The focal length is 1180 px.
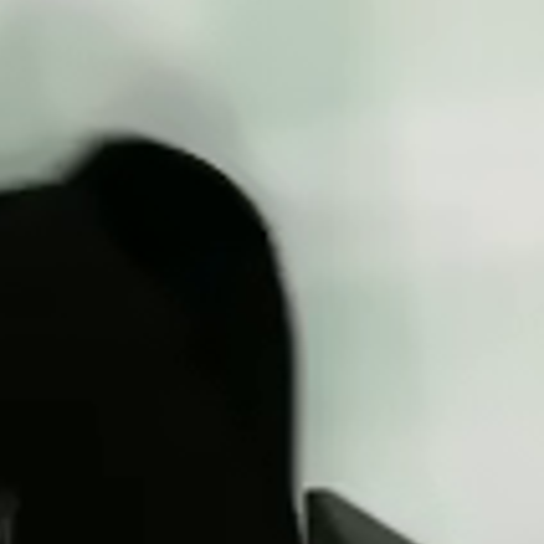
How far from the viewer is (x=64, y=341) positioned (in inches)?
11.23

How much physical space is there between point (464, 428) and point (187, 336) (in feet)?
0.24

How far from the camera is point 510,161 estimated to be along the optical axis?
27.9cm

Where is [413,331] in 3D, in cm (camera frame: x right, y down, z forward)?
(3.4, 1.4, 29.2)

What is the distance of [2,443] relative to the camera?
28.2cm

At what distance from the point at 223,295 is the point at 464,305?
59 millimetres

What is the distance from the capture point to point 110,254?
29.4cm

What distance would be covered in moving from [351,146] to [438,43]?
31 mm

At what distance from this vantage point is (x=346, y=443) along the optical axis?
0.30 m

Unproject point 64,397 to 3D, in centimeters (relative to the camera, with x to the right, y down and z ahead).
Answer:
(-5.1, 3.1, 28.3)

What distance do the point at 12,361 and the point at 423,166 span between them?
10.9 centimetres

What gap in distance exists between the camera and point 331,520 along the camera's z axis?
0.590ft

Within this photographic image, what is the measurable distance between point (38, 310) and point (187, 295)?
3.9cm

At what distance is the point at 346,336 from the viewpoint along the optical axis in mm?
296

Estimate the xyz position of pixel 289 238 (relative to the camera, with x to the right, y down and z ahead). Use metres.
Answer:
(0.004, -0.008, 0.293)

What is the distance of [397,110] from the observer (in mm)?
281

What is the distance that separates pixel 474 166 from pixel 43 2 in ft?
0.37

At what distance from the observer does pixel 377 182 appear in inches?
11.26
